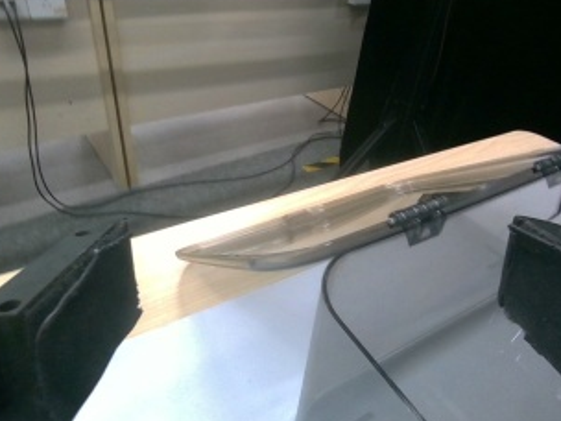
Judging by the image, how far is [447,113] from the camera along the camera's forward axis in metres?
1.366

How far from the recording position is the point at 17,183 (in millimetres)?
1399

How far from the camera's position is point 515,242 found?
0.093m

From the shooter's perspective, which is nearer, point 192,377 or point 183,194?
point 192,377

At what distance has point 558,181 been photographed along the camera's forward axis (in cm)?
21.1

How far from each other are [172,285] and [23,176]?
1.466m

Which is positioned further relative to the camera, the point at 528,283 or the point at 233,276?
the point at 233,276

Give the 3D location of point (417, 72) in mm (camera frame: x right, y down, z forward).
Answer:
(432, -433, 1257)

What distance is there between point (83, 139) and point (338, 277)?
1750 millimetres

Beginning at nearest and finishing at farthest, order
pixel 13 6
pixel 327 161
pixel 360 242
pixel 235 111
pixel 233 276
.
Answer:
1. pixel 360 242
2. pixel 233 276
3. pixel 13 6
4. pixel 327 161
5. pixel 235 111

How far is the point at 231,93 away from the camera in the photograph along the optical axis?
145.4 cm

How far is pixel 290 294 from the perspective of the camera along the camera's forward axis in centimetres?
24.2

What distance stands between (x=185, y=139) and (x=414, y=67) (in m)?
0.993

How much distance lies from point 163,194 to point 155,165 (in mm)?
197

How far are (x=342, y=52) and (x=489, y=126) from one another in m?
0.664

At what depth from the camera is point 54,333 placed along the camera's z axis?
6.3 centimetres

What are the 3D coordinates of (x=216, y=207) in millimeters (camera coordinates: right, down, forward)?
(-230, -10, 1441)

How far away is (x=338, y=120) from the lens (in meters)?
2.024

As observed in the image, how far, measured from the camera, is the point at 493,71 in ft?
3.970

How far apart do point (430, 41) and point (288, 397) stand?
125.4 centimetres

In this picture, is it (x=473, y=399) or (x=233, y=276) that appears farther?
(x=233, y=276)

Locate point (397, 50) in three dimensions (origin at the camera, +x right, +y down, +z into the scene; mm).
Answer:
(364, -497, 1241)

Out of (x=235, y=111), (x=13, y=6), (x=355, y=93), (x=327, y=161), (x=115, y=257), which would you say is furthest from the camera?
(x=235, y=111)
